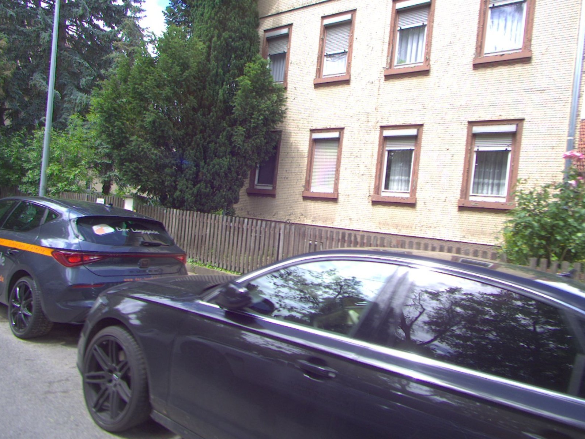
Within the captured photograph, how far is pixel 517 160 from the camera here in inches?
282

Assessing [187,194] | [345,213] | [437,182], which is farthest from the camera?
[345,213]

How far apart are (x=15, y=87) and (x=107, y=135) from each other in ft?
28.2

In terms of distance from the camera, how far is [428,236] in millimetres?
8025

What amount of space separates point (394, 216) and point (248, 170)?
3961 millimetres

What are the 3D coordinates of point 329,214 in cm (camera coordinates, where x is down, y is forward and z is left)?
(-14, 954, -98)

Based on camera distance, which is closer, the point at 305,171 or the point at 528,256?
the point at 528,256

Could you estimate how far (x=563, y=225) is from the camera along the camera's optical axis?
4.95m

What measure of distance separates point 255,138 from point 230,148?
0.67m

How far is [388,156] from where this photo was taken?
883 cm

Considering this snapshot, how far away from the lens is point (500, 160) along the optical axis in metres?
7.67

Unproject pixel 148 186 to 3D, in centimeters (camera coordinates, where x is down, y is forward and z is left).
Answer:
(-76, 876, 339)

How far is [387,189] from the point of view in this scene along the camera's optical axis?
35.0 feet

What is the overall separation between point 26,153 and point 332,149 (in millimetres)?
10558

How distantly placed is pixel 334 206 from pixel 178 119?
14.4ft

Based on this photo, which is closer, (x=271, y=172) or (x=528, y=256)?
(x=528, y=256)

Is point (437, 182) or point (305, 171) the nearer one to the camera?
point (437, 182)

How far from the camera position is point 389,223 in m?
8.55

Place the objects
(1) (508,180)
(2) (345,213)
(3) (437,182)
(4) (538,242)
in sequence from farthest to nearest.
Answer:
(2) (345,213) → (3) (437,182) → (1) (508,180) → (4) (538,242)

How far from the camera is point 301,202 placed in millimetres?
10062

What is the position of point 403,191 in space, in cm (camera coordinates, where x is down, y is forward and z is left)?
(-65, 857, -267)

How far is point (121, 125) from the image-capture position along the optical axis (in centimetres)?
835

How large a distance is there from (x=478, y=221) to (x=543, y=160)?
1637mm
